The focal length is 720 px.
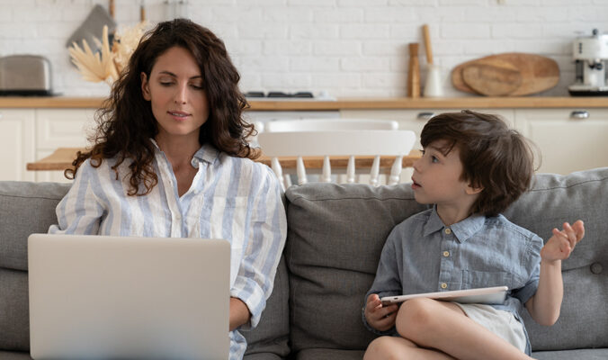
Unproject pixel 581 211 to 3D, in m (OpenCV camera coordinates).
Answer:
(0.68, 0.08, 1.77)

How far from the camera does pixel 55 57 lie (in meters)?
4.46

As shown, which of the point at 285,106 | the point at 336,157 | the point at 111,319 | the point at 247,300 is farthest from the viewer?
the point at 285,106

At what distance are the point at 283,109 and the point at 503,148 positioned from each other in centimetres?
233

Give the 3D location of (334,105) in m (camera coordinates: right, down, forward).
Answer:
(0.16, -0.40, 3.92)

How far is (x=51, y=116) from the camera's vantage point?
398 cm

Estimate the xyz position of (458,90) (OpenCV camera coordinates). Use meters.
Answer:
(0.97, -0.56, 4.54)

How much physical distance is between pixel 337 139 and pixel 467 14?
2.40 m

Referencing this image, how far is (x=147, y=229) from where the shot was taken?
1643 mm

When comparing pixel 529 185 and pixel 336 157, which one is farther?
pixel 336 157

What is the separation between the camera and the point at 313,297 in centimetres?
180

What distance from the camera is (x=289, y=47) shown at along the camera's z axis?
4.50 meters

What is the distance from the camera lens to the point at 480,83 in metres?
4.47

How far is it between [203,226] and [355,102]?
2363mm

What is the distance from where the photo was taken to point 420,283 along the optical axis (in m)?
1.66

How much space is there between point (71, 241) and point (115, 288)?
0.36 ft

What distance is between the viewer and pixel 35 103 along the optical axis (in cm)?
394

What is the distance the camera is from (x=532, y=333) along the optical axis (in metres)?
1.74

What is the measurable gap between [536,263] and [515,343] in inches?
7.4

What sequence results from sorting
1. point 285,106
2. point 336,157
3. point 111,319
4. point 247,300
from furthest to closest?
point 285,106, point 336,157, point 247,300, point 111,319

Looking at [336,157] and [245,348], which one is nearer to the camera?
[245,348]

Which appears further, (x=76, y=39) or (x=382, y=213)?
(x=76, y=39)

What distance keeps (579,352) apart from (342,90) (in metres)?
2.99
